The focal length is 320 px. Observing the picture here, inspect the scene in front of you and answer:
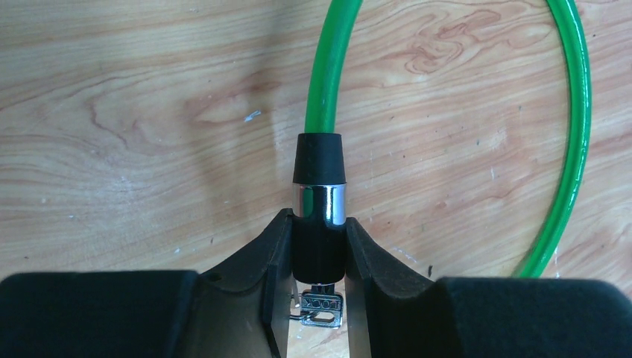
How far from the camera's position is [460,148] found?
0.224 m

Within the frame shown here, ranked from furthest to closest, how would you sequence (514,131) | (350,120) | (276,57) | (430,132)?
1. (514,131)
2. (430,132)
3. (350,120)
4. (276,57)

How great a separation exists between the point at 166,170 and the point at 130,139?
2.1 cm

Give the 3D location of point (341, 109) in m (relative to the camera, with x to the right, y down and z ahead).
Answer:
(0.012, -0.042, 0.186)

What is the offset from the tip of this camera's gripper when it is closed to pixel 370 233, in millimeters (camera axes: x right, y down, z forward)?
(33, 15, 60)

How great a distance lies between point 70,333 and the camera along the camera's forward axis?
0.101 ft

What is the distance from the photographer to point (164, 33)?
0.147 meters

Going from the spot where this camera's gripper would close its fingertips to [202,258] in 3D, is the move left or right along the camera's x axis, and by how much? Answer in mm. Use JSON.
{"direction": "left", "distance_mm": 64}

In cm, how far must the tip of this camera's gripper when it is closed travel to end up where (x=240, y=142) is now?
6.1

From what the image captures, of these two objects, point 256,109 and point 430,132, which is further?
point 430,132

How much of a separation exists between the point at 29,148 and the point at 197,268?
0.093m

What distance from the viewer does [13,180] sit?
13.8 centimetres

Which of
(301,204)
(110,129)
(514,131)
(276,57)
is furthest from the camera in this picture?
(514,131)

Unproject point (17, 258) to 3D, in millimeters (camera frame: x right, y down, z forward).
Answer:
(-137, 34, 143)

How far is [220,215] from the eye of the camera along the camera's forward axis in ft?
0.566

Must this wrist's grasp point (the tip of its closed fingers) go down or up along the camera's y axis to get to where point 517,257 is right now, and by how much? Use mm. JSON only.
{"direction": "down", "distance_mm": 45}

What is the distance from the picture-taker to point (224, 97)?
162 mm

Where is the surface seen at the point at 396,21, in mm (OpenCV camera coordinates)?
(44, -95, 188)

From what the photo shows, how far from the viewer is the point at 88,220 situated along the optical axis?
0.150 m

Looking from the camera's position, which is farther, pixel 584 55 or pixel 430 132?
pixel 584 55

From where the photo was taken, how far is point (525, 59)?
230 mm

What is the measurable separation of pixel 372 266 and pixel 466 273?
198 millimetres

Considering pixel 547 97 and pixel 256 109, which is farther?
pixel 547 97

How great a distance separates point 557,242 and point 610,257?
101 mm

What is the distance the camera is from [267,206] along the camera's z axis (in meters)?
0.181

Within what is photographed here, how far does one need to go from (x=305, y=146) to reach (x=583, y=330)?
0.099 m
